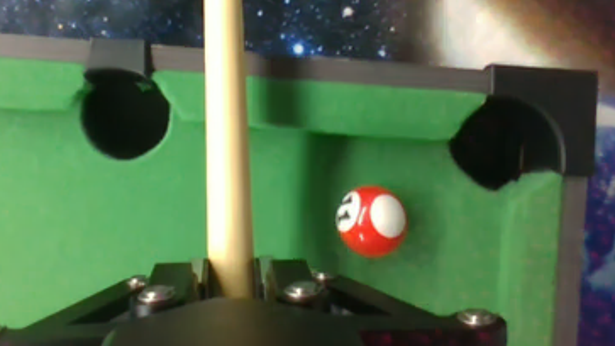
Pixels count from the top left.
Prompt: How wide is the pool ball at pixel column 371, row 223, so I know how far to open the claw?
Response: 2.4 cm

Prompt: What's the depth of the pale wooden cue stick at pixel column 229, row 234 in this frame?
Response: 16.7 cm

